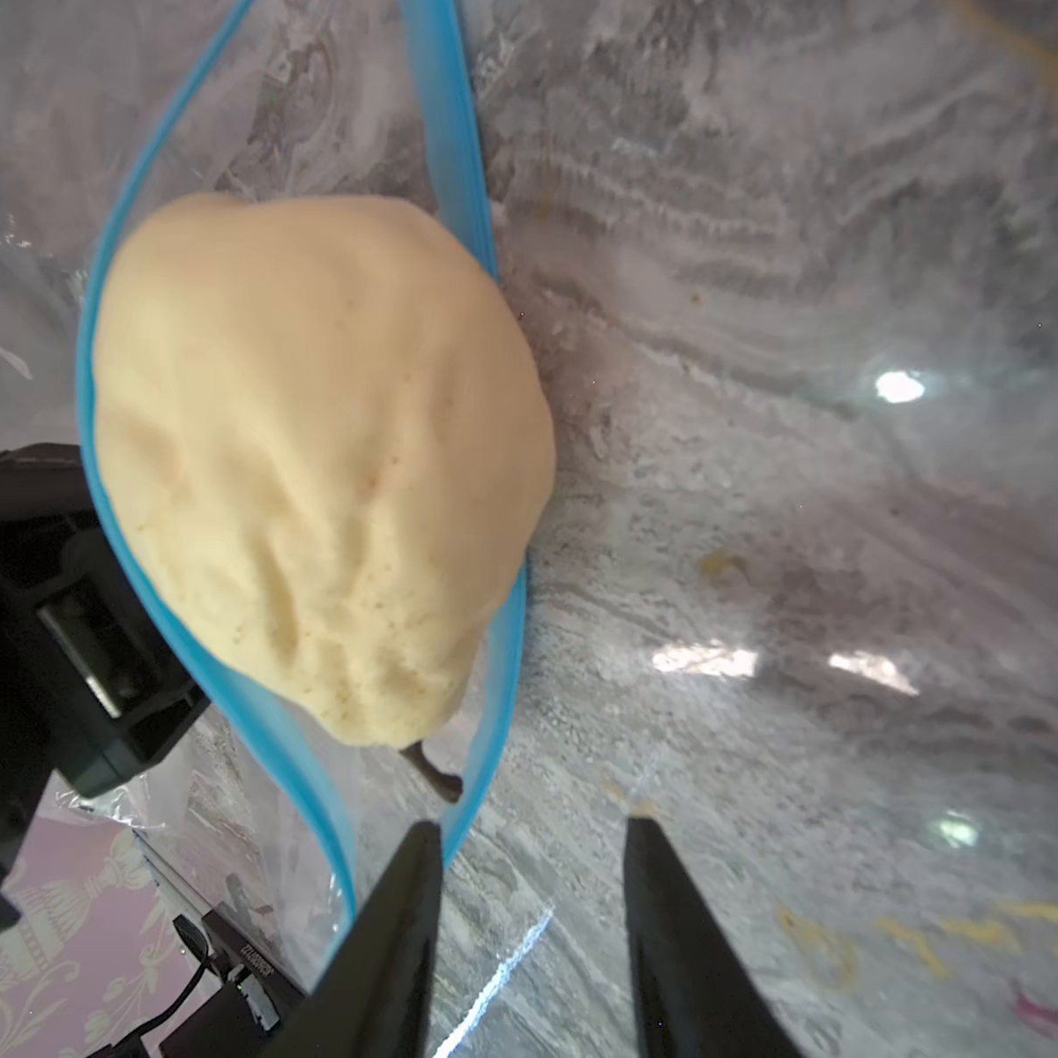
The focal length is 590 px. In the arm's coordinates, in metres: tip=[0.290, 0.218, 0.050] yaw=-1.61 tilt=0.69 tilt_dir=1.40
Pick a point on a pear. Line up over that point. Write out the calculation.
Pear: at (311, 459)
Going straight down, the gripper lands at: (654, 718)
Gap right in the image ≈ -0.024 m
Gap up in the image ≈ 0.061 m
Image right, in the arm's axes = (cos(yaw), sin(yaw)) = (cos(-1.61), sin(-1.61)) = (-0.039, -0.999)
Image up, in the arm's axes = (-sin(yaw), cos(yaw)) = (0.999, -0.039)
Move = gap right × image right + gap up × image up = -0.024 × (-0.039, -0.999) + 0.061 × (0.999, -0.039) = (0.062, 0.022) m
Target = tip + move = (0.290, 0.218) + (0.062, 0.022) = (0.352, 0.240) m
Length of the move = √(0.062² + 0.022²) = 0.066 m
Lined up to begin with (within 0.02 m)? 0.066 ≥ 0.02, so no
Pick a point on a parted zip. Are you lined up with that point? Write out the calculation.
Parted zip: at (467, 183)
Going straight down, the gripper lands at: (654, 718)
Gap right in the image ≈ -0.046 m
Gap up in the image ≈ 0.096 m
Image right, in the arm's axes = (cos(yaw), sin(yaw)) = (cos(-1.61), sin(-1.61)) = (-0.039, -0.999)
Image up, in the arm's axes = (-sin(yaw), cos(yaw)) = (0.999, -0.039)
Move = gap right × image right + gap up × image up = -0.046 × (-0.039, -0.999) + 0.096 × (0.999, -0.039) = (0.098, 0.042) m
Target = tip + move = (0.290, 0.218) + (0.098, 0.042) = (0.388, 0.260) m
Length of the move = √(0.098² + 0.042²) = 0.107 m
Lined up (within 0.02 m)? 0.107 ≥ 0.02, so no
